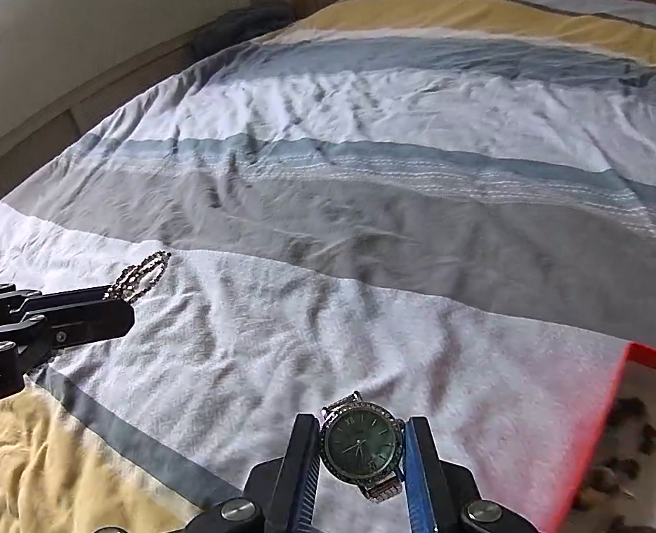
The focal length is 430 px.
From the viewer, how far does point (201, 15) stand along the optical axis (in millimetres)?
1758

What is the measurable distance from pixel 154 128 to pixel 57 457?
0.736 m

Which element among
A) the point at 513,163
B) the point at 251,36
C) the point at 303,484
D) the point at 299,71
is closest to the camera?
the point at 303,484

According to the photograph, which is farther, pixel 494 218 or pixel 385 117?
pixel 385 117

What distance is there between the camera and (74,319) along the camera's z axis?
0.165 meters

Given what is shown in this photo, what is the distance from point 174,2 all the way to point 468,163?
1.803m

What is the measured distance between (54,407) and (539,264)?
0.422m

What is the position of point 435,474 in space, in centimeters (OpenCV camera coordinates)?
(2.3, 4.5, 8.5)

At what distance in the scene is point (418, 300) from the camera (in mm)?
310

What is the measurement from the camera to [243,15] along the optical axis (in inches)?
66.70

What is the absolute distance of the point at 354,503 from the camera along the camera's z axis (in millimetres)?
210

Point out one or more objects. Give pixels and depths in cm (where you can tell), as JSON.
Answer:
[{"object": "green dial", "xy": [359, 449], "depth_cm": 10.6}, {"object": "chain", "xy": [140, 274]}]

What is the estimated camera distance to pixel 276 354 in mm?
304

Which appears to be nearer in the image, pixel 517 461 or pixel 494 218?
pixel 517 461

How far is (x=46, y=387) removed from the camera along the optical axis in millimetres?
326

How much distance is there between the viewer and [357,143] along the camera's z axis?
55.3cm

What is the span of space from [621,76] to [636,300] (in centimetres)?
67.4

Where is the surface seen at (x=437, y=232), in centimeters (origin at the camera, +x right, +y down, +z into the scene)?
(9.5, -3.1, 37.1)
